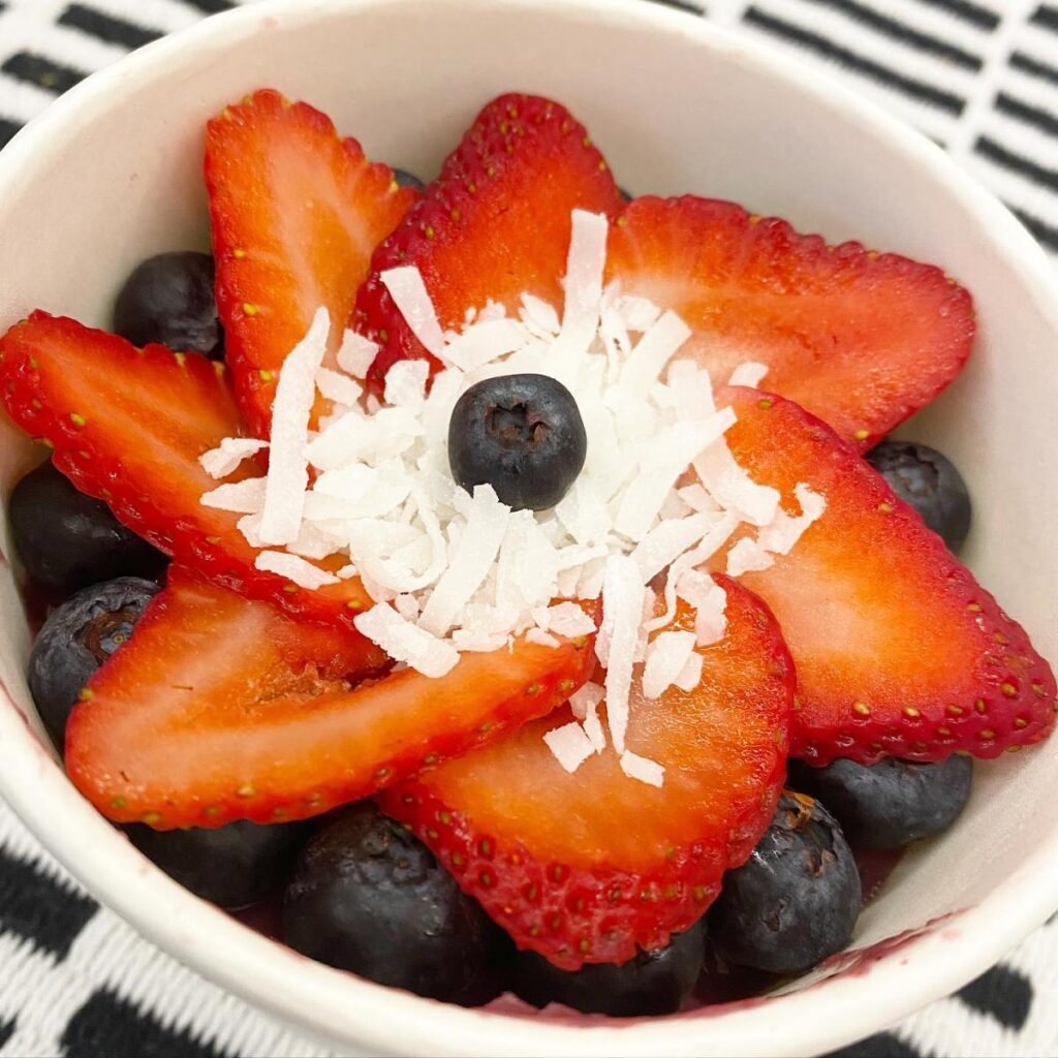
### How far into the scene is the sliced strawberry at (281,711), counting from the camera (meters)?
Somewhere near 0.156 meters.

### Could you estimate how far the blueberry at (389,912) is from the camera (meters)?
0.155 meters.

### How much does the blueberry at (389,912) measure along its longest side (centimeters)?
It measures roughly 2.1 centimeters.

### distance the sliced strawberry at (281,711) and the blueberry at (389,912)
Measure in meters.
They're about 0.020 meters apart.

